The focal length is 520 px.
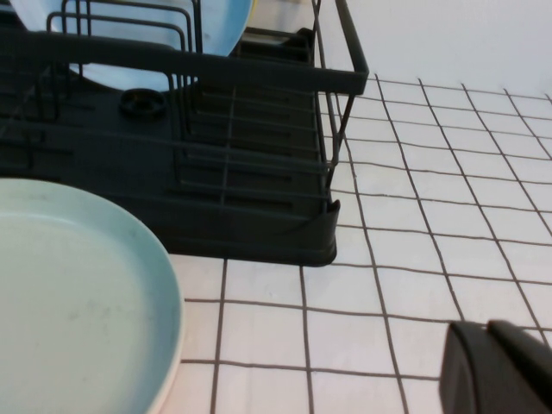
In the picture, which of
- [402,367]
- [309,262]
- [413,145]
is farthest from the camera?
[413,145]

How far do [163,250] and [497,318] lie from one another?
0.22 m

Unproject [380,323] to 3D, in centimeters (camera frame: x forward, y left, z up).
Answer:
(32.3, -6.9, -6.8)

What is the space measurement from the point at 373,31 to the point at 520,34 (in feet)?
0.53

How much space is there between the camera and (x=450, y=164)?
1.569 ft

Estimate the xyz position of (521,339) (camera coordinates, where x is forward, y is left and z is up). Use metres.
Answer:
(0.102, -0.049, -0.025)

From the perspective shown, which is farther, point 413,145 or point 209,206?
point 413,145

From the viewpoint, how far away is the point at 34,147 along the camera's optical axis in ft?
1.23

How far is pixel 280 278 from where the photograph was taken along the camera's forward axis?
1.103 ft

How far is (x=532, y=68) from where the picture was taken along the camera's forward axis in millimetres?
599

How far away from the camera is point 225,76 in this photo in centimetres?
26.2

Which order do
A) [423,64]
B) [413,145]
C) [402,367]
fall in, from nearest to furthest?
[402,367] < [413,145] < [423,64]

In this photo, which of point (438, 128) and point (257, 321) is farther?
point (438, 128)

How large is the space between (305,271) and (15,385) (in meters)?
0.18

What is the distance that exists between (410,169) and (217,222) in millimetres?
207

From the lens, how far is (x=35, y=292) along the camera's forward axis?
0.932 ft

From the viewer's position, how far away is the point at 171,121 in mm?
420

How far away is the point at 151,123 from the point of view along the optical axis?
0.43 m

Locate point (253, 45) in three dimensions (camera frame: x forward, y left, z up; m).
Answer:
(0.552, 0.017, 0.177)

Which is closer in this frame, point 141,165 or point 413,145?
point 141,165

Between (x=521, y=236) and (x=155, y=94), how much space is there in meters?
0.32

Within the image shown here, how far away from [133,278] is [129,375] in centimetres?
5.9

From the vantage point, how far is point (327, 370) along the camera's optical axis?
0.29 meters
